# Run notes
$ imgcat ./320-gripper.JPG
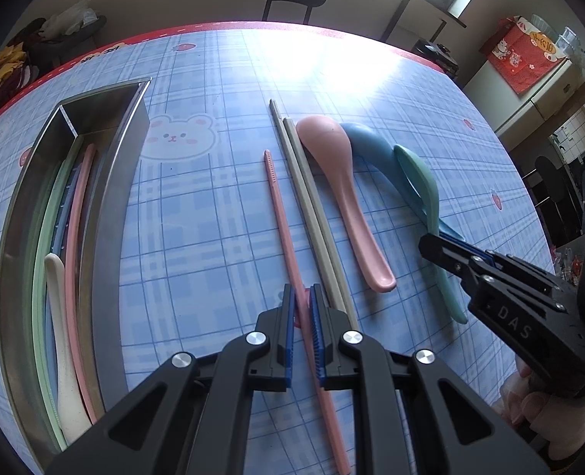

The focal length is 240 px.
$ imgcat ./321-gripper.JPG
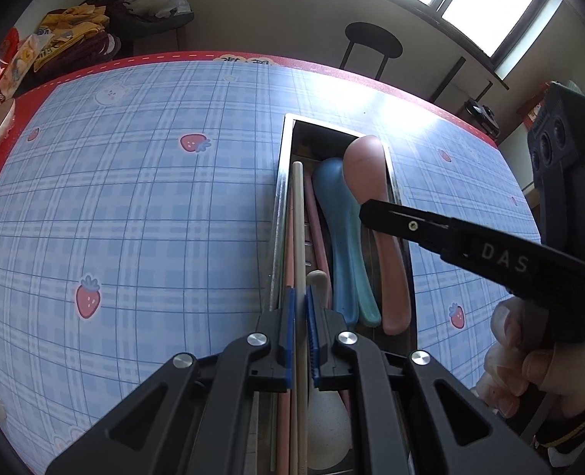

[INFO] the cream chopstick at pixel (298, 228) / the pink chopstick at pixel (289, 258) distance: 0.018 metres.
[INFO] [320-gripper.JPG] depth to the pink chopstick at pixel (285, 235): 0.139 metres.
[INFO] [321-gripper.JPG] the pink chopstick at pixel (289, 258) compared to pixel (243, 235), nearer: The pink chopstick at pixel (289, 258).
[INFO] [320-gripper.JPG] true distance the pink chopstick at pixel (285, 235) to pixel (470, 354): 0.185 metres.
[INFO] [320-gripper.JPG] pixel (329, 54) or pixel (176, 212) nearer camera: Pixel (176, 212).
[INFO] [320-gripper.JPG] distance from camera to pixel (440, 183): 0.198 metres.
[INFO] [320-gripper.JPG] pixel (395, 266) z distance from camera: 0.151 metres.
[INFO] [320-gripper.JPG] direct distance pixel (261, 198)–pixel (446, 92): 0.434 metres.
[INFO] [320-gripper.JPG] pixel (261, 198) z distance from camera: 0.147 metres.
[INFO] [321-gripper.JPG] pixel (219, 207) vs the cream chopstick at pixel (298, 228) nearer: The cream chopstick at pixel (298, 228).
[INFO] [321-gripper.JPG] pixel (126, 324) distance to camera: 0.120 metres.
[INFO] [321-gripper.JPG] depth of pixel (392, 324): 0.131 metres.
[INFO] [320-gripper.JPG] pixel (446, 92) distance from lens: 0.315 metres.
